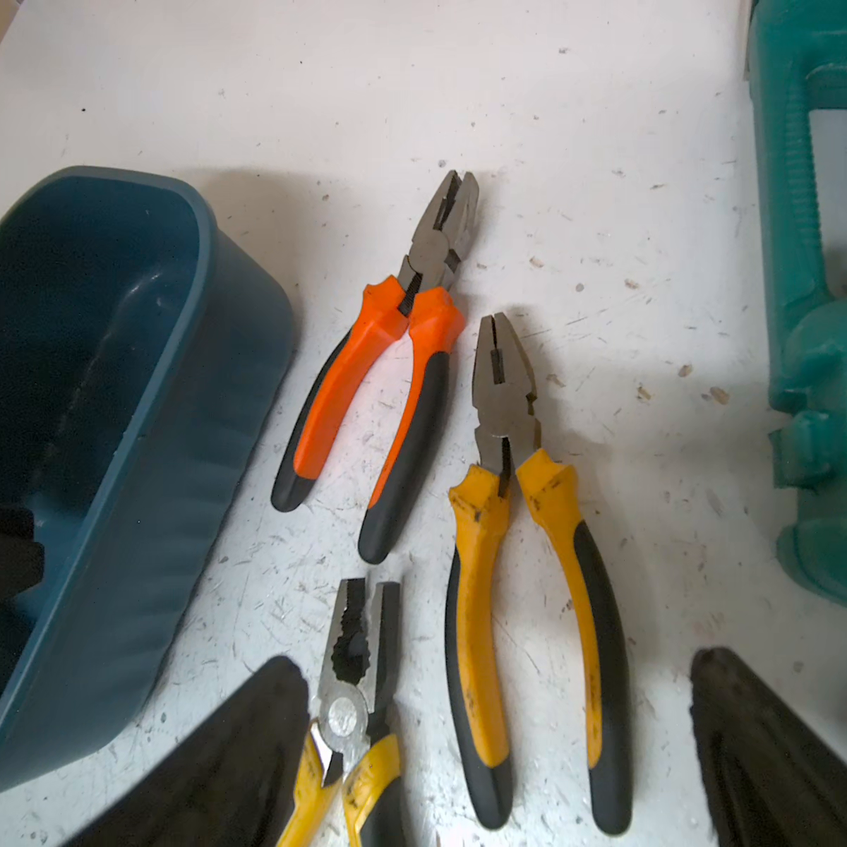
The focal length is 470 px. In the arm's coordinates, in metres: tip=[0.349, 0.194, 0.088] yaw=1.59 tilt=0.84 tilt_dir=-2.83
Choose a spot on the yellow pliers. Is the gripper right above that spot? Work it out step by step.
Yellow pliers: at (505, 386)
Spot straight below the gripper: (561, 645)
Offset right in the picture: about -0.014 m
Offset up in the picture: about 0.086 m
Picture right, in the arm's axes = (cos(yaw), sin(yaw)) = (cos(1.59), sin(1.59)) = (-0.019, 1.000)
Picture up, in the arm's axes = (-sin(yaw), cos(yaw)) = (-1.000, -0.019)
Move = offset right * picture right + offset up * picture up = -0.014 * (-0.019, 1.000) + 0.086 * (-1.000, -0.019) = (-0.086, -0.016) m
Target = tip + move = (0.349, 0.194) + (-0.086, -0.016) = (0.263, 0.178) m
Distance to move = sqrt((-0.086)^2 + (-0.016)^2) = 0.087 m
Lined up (within 0.02 m)? 0.087 >= 0.02, so no
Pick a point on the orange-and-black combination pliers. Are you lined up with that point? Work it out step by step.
Orange-and-black combination pliers: at (411, 304)
Spot straight below the gripper: (561, 645)
Offset right in the picture: about -0.060 m
Offset up in the picture: about 0.131 m
Picture right, in the arm's axes = (cos(yaw), sin(yaw)) = (cos(1.59), sin(1.59)) = (-0.019, 1.000)
Picture up, in the arm's axes = (-sin(yaw), cos(yaw)) = (-1.000, -0.019)
Move = offset right * picture right + offset up * picture up = -0.060 * (-0.019, 1.000) + 0.131 * (-1.000, -0.019) = (-0.130, -0.062) m
Target = tip + move = (0.349, 0.194) + (-0.130, -0.062) = (0.219, 0.132) m
Distance to move = sqrt((-0.130)^2 + (-0.062)^2) = 0.144 m
Lined up (within 0.02 m)? 0.144 >= 0.02, so no
